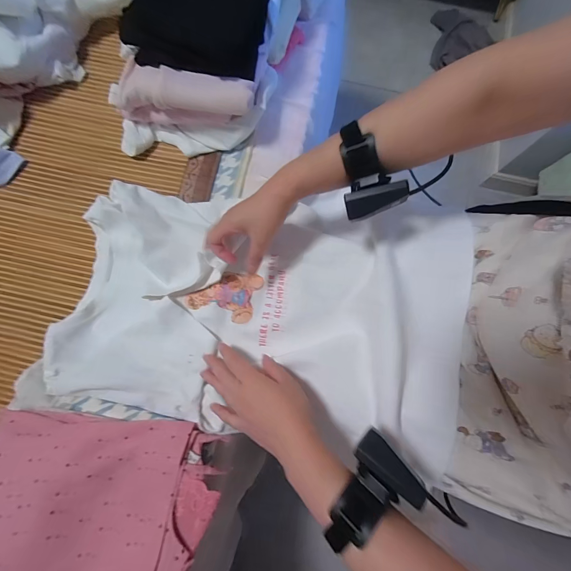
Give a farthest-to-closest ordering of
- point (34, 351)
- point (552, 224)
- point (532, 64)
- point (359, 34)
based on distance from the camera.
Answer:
point (359, 34)
point (34, 351)
point (552, 224)
point (532, 64)

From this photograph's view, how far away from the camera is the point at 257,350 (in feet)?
1.457

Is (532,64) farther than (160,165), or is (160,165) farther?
(160,165)

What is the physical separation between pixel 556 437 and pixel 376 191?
30.4 centimetres

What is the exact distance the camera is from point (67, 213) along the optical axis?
516mm

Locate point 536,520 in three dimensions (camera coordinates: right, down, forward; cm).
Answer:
(28.3, 26.3, 34.5)

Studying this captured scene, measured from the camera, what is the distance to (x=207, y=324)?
453mm

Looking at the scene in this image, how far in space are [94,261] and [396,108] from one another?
48.0cm

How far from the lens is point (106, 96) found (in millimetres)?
538

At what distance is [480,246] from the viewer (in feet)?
1.280

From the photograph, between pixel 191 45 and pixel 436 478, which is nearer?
pixel 436 478

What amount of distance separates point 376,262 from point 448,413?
8.04 inches

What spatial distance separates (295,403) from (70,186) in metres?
0.514

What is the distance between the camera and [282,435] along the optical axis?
325 millimetres

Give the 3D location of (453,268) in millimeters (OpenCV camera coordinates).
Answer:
(224, -23, 396)

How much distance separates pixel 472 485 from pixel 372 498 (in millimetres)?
172

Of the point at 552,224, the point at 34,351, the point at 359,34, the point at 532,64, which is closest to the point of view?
the point at 532,64

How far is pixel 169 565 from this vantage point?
34.8 centimetres

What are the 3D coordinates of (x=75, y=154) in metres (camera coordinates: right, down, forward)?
(-0.365, -0.228, 0.533)

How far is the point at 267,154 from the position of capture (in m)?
0.510

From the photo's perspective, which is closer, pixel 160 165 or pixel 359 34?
pixel 160 165

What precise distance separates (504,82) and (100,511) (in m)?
0.580

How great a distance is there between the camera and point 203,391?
425mm
